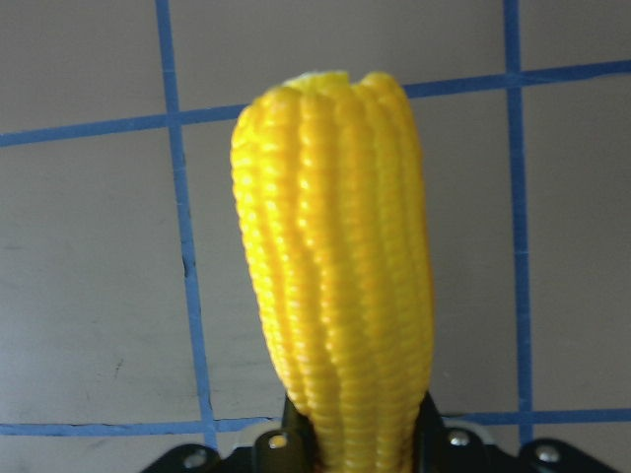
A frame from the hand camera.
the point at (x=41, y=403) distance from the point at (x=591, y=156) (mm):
459
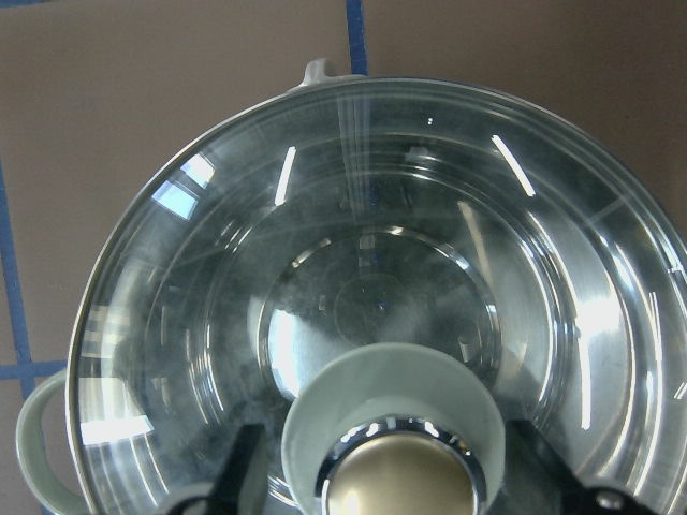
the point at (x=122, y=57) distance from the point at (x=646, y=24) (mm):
321
